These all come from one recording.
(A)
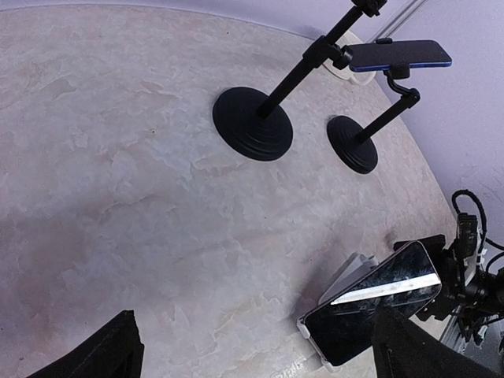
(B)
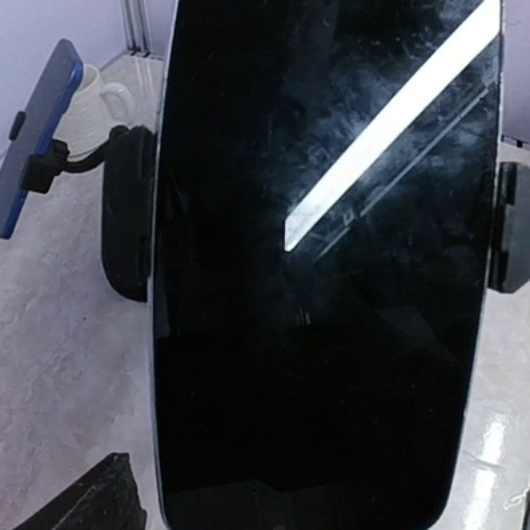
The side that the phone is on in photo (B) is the left.
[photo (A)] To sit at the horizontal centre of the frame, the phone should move left.
